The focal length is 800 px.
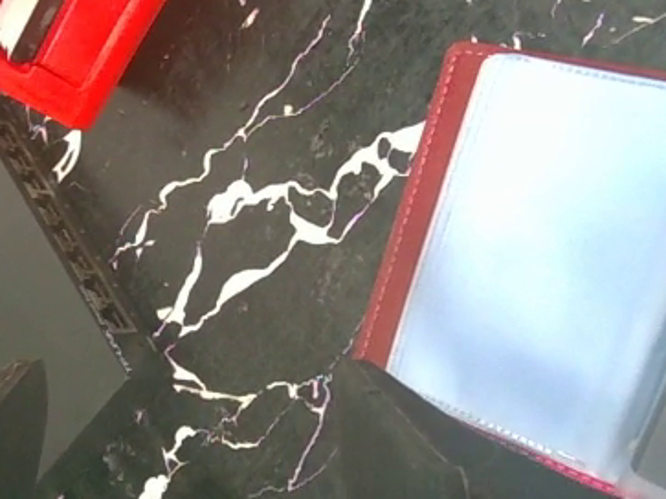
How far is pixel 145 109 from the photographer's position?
300 millimetres

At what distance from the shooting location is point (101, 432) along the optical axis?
287mm

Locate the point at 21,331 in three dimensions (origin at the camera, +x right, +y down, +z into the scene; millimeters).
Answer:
(-121, 32, 295)

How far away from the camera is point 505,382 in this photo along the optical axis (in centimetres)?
21.6

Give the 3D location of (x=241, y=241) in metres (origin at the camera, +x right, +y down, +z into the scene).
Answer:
(-0.032, -0.003, 0.274)

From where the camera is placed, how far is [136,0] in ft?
0.854

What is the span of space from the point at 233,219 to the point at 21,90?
0.282 feet

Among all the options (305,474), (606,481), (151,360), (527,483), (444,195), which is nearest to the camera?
(527,483)

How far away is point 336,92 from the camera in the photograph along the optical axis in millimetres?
257

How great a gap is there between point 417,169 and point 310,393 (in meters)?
0.079

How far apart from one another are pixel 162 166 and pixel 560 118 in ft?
0.478

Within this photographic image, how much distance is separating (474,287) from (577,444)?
0.153 ft

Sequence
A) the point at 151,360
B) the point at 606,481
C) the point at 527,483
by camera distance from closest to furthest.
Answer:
the point at 527,483 → the point at 606,481 → the point at 151,360

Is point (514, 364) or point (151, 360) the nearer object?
point (514, 364)

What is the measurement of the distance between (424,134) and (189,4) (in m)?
0.111

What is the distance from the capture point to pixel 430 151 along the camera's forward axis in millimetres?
234

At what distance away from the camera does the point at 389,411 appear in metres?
0.113

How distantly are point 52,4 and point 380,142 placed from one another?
11.8 cm

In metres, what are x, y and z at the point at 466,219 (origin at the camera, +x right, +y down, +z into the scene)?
(0.035, -0.008, 0.222)

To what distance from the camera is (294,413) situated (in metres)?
0.261

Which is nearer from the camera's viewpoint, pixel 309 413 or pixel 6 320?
pixel 309 413

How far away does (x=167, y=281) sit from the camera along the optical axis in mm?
291

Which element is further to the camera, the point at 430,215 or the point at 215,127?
the point at 215,127
